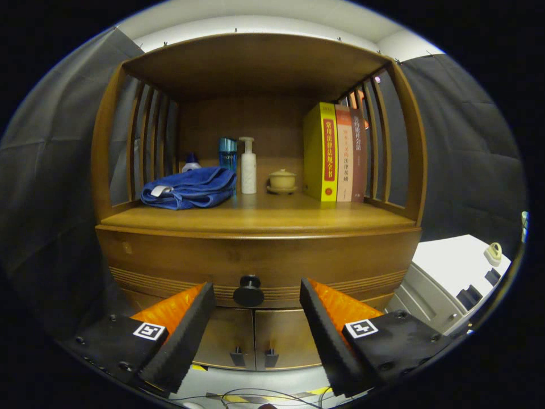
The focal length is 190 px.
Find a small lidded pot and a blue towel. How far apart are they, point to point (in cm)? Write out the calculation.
Small lidded pot: at (282, 181), depth ≈ 53.1 cm
Blue towel: at (189, 188), depth ≈ 34.8 cm
Difference across the image ≈ 21.1 cm
Depth difference = 53.1 − 34.8 = 18.3 cm
Total distance = √(difference across the image² + depth difference²) = √(21.1² + 18.3²) = 27.9 cm
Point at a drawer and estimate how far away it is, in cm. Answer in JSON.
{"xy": [259, 261], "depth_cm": 24.8}
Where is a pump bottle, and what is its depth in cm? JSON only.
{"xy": [248, 166], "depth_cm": 55.6}
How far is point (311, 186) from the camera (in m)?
0.521
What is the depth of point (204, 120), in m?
0.558
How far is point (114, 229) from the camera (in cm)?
24.5
